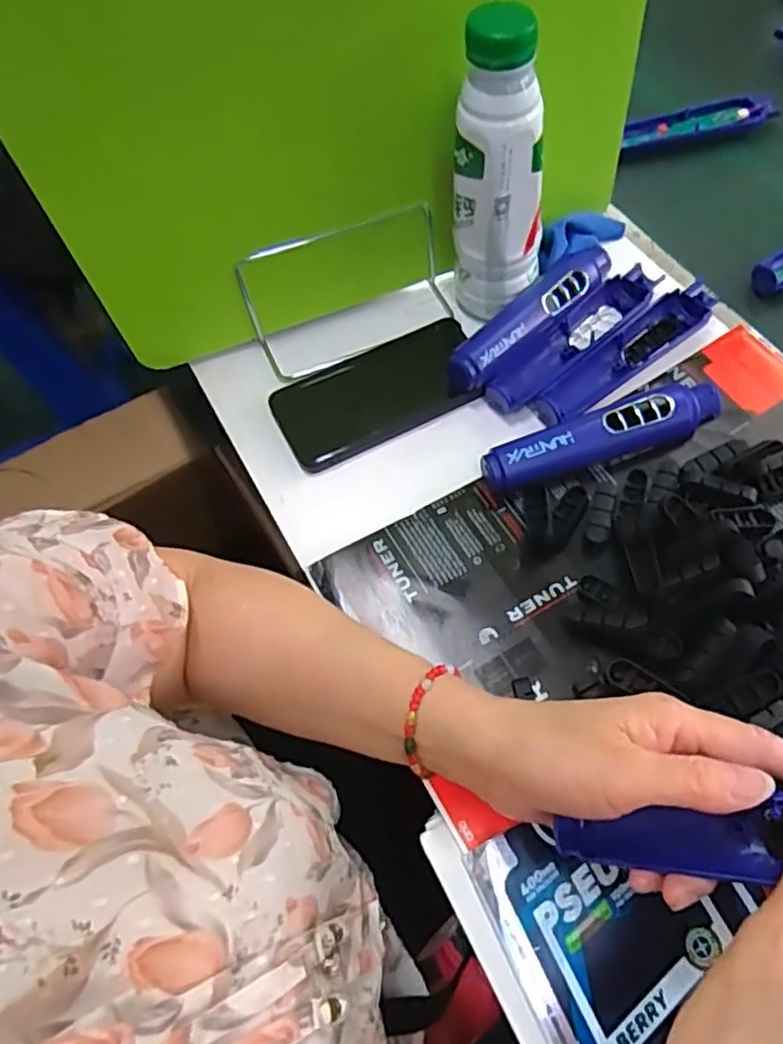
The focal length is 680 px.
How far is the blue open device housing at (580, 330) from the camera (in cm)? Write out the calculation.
Edge pixels: (488, 403), (643, 274)
Physical span: about 15.2 cm
Span in pixels = sqrt((643 - 488)^2 + (403 - 274)^2) = 202 px
Depth = focal length * physical span / span in pixels = 680 * 15.2 / 202 = 51.2 cm
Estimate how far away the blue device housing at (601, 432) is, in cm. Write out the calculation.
Edge pixels: (481, 473), (720, 397)
Physical span: about 17.1 cm
Span in pixels = sqrt((720 - 481)^2 + (473 - 397)^2) = 251 px
Depth = focal length * physical span / span in pixels = 680 * 17.1 / 251 = 46.3 cm
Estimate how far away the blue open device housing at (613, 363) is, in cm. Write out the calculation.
Edge pixels: (538, 417), (708, 293)
Physical span: about 15.6 cm
Span in pixels = sqrt((708 - 538)^2 + (417 - 293)^2) = 210 px
Depth = focal length * physical span / span in pixels = 680 * 15.6 / 210 = 50.5 cm
